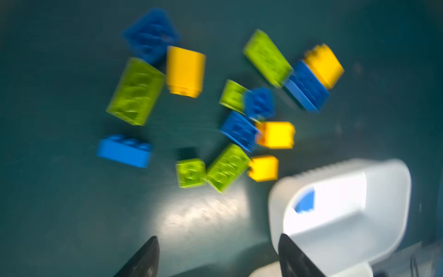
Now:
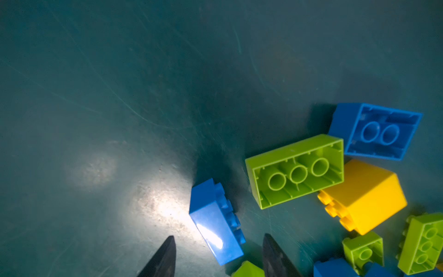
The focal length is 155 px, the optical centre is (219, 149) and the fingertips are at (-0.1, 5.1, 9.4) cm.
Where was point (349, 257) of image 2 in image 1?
[231, 107]
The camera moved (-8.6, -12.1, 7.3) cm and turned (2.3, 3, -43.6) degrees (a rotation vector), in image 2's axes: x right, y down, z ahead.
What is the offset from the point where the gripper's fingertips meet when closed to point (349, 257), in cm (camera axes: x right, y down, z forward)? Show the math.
In image 1: (231, 107)
Lens distortion: small, but non-square pixels can throw off triangulation
Depth by eye ≈ 15.1 cm
Right of the camera ≈ 12.7 cm
Down from the camera ≈ 9.8 cm
Offset = (right, down, depth) - fingertips = (12.7, 9.8, 15.1) - (-0.1, 5.1, 9.4) = (12.8, 4.7, 5.7) cm
Is that point where the fingertips would close? no
